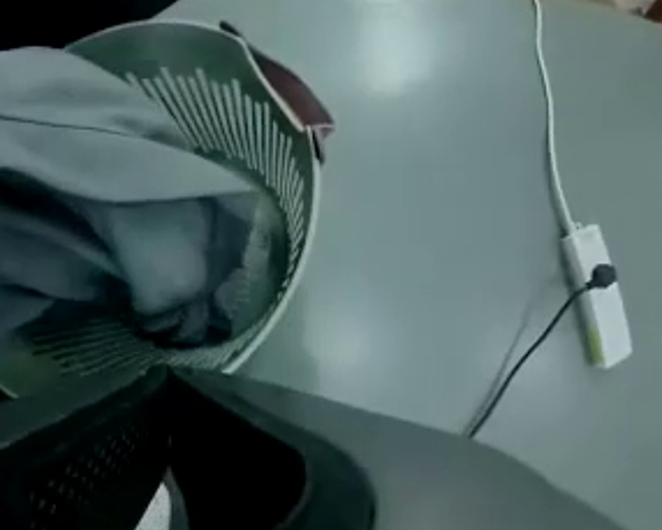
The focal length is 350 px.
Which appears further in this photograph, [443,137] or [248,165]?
[443,137]

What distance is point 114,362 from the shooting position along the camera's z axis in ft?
1.011

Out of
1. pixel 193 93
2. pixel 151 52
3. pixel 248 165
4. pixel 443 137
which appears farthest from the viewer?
pixel 443 137

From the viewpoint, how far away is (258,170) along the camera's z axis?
453 mm

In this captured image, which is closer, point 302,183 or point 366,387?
point 302,183

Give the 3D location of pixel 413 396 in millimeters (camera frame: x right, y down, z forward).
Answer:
(110, 167, 478)

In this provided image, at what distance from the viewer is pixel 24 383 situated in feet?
0.679

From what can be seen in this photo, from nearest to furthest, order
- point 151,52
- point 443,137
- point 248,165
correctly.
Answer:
point 151,52 → point 248,165 → point 443,137

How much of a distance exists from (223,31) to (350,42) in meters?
0.393

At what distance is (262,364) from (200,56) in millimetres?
381

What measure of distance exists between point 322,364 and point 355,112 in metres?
0.364

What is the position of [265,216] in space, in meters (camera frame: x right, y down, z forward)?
(-0.089, -0.067, 0.489)

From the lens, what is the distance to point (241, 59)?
24.3 centimetres

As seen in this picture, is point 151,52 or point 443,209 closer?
point 151,52

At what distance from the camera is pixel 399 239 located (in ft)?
1.655

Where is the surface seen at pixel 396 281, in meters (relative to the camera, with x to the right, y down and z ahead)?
(0.087, 0.022, 0.497)

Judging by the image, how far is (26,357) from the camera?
239 mm

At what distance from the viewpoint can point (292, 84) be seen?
0.887 feet

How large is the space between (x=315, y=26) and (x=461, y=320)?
0.513 meters

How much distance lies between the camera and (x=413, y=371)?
48.2cm

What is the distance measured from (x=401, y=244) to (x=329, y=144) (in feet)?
0.571

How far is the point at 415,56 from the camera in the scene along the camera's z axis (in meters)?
0.545

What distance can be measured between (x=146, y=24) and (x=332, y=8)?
0.450 metres
